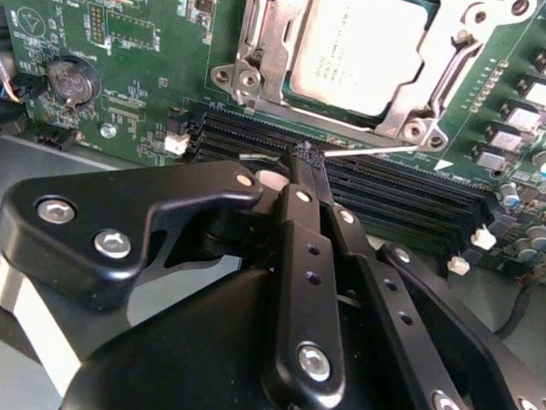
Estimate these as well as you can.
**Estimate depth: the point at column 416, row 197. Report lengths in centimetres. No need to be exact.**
Somewhere near 18 centimetres.

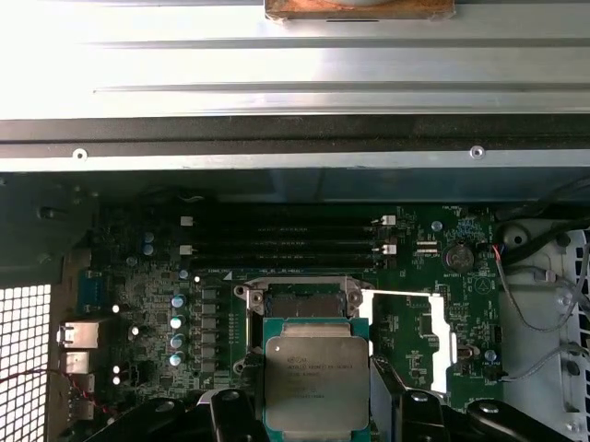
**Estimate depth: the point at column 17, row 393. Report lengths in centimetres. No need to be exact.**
Somewhere near 21 centimetres.

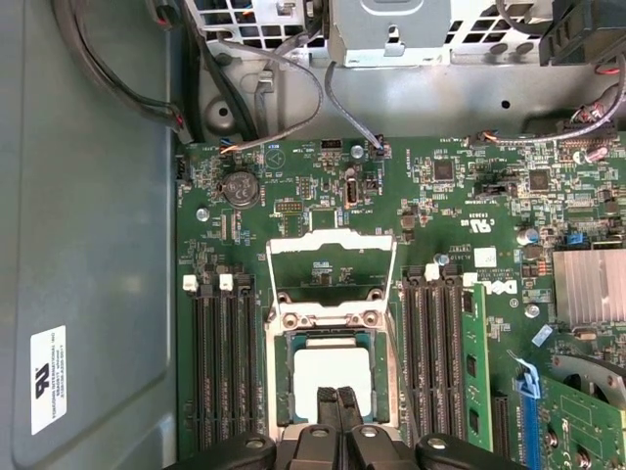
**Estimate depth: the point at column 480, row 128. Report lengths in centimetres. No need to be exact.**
Somewhere near 25 centimetres.

